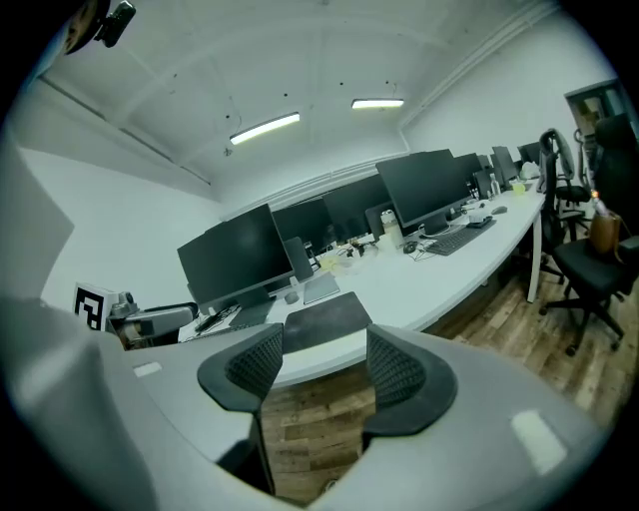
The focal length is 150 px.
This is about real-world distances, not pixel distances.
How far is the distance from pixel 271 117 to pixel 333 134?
5.522 ft

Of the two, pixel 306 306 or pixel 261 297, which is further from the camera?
pixel 261 297

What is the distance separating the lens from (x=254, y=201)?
337.4cm

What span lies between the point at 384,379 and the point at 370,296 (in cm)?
39.8

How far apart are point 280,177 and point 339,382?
387.2cm

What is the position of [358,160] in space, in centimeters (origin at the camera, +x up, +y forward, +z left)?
(233.7, 340.0, -96.1)

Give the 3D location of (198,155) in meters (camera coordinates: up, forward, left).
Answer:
(2.076, 2.335, 2.616)

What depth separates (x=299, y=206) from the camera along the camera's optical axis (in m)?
1.04

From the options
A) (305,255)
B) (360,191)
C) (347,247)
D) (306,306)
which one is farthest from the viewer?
(347,247)

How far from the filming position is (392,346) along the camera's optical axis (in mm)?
63

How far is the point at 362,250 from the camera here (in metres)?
0.81

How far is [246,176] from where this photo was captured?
129.96 inches

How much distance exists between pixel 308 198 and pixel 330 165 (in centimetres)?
100.7

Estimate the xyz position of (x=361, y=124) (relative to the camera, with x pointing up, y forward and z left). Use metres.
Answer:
(3.471, 3.266, -1.108)

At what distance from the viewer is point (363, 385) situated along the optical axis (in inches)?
29.43

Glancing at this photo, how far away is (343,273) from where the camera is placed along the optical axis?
723 millimetres

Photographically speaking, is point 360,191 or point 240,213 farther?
point 240,213

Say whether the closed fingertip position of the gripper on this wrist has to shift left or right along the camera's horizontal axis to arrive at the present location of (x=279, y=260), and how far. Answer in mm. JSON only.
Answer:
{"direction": "left", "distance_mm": 167}

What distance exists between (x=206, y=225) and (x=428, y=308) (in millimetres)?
3517

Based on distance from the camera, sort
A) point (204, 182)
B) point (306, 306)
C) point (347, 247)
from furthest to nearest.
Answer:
point (204, 182), point (347, 247), point (306, 306)

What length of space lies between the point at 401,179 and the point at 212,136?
3458mm

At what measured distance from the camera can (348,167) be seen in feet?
11.09

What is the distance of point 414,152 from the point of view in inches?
127.63

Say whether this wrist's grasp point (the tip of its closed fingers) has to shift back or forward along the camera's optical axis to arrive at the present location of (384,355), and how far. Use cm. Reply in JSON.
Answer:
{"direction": "back", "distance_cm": 3.8}

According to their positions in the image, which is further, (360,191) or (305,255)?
(360,191)

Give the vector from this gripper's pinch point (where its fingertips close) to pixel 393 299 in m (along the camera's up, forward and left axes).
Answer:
(-0.077, 0.272, -0.207)

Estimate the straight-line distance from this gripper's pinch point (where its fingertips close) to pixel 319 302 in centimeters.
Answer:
44.9
